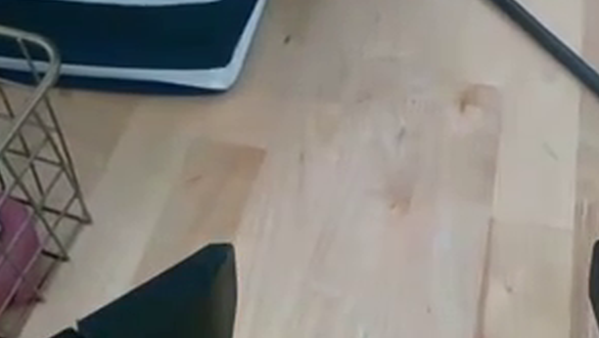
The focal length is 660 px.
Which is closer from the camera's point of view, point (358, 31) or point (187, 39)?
point (187, 39)

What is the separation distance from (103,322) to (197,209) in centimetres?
32.1

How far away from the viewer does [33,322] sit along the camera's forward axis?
367mm

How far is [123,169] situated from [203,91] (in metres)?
0.072

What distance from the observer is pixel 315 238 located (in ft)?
1.242

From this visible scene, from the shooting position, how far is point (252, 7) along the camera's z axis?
425mm

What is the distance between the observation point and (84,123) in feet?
1.445

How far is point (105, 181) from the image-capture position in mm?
414

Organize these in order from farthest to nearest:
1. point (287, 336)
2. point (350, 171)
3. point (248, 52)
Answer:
point (248, 52) → point (350, 171) → point (287, 336)

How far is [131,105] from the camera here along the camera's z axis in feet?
1.458

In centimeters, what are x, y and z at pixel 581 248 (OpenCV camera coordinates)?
(15.6, 4.4, 35.8)

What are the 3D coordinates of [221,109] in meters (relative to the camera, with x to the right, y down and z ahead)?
(-0.050, -0.039, 0.436)

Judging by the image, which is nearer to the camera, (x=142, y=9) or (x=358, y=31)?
(x=142, y=9)

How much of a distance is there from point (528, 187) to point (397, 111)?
3.74 inches

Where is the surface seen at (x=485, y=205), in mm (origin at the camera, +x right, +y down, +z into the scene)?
(108, 21, 378)

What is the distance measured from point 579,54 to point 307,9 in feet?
0.635

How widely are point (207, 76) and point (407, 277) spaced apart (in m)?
0.176

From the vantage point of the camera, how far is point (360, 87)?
43.6 cm

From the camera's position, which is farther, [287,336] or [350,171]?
[350,171]

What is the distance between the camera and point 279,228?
384 millimetres

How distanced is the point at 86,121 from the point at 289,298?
185mm

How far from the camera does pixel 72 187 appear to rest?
0.407 meters

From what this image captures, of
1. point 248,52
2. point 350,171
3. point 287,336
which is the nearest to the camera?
point 287,336
